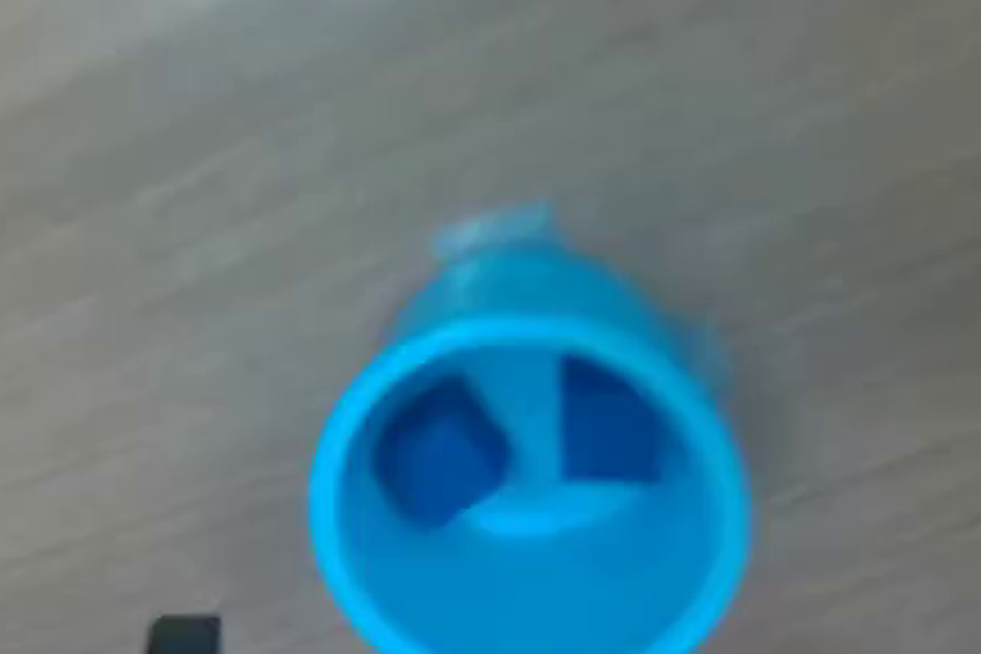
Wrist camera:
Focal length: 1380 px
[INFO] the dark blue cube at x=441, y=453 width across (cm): 3.3
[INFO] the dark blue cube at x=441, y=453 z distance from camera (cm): 35.9
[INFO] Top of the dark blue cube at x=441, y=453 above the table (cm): 3.6
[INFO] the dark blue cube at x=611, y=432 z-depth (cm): 36.3
